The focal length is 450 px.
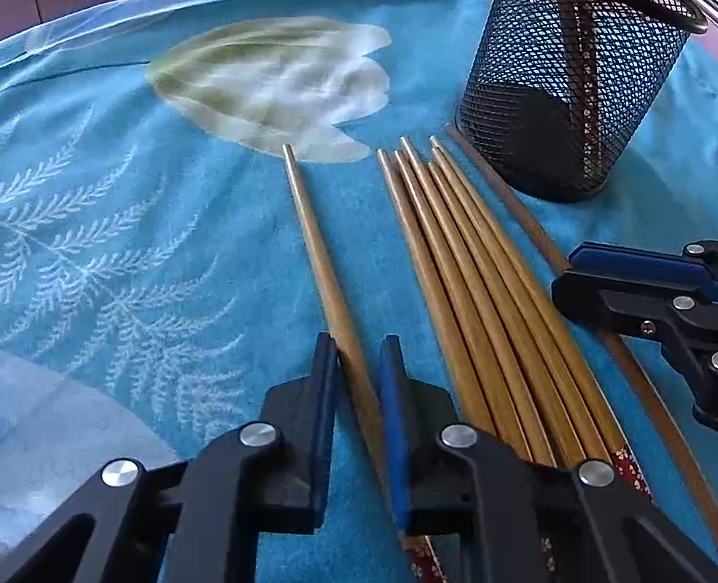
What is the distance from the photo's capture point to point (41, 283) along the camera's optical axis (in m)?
0.128

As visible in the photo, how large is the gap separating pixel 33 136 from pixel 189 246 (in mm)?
111

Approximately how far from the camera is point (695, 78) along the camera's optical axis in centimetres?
29.3

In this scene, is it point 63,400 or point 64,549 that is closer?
point 64,549

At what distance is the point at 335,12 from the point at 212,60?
9.0cm

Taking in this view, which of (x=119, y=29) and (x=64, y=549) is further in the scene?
(x=119, y=29)

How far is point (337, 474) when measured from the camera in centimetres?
11.6

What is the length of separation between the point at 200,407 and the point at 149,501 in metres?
0.052

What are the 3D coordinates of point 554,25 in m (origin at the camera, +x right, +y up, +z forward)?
(0.069, 0.090, 0.124)

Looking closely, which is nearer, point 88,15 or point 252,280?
point 252,280

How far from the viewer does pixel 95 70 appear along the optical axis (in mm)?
187

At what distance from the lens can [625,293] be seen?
0.417ft

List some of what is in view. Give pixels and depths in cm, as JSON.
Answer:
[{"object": "blue floral cloth", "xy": [60, 217], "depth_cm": 14.3}, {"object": "single chopstick", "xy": [330, 291], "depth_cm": 14.3}]

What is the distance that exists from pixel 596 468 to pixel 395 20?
0.267m

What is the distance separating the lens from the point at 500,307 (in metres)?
0.145

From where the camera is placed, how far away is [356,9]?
0.242m

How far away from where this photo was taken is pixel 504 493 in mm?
68

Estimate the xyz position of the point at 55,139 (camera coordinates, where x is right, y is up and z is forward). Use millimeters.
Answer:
(-140, 65, 162)
